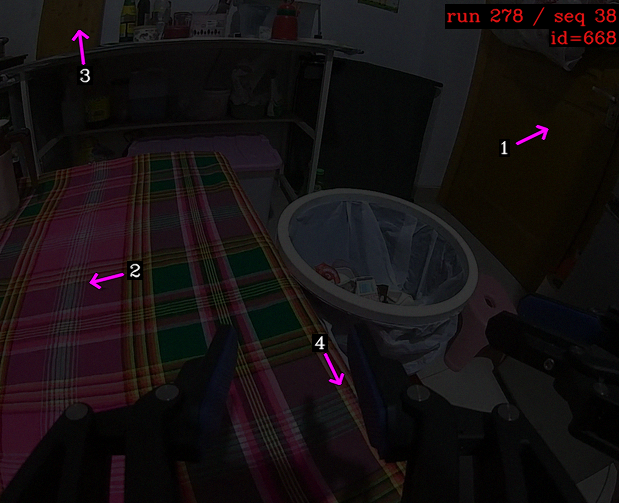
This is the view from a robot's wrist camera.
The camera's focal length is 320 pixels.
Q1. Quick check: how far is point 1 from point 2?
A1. about 149.7 centimetres

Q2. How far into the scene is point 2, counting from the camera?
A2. about 24.3 centimetres

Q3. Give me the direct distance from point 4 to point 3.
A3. about 143.0 centimetres

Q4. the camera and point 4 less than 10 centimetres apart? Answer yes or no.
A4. no

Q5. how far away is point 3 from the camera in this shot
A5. about 75.3 centimetres

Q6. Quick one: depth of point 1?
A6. about 96.3 centimetres

